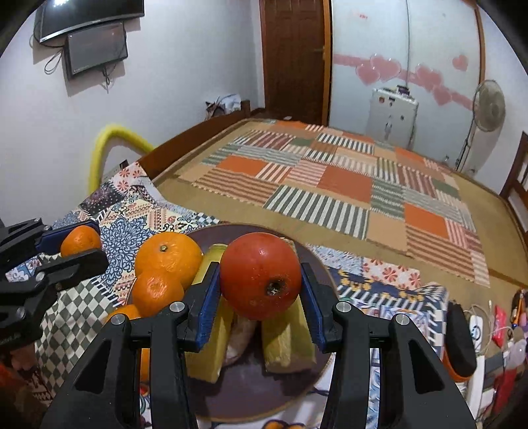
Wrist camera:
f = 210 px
- Is the width of the red tomato above 0.9 inches? Yes or no?
- yes
- Estimate the camera's range to the red tomato. Answer in inches.
- The red tomato sits about 3.8 inches away.
- Where along the depth axis is the patterned cloth at pixel (347, 183), counting from the camera? Answer in inches.
- It's 25.0 inches away.
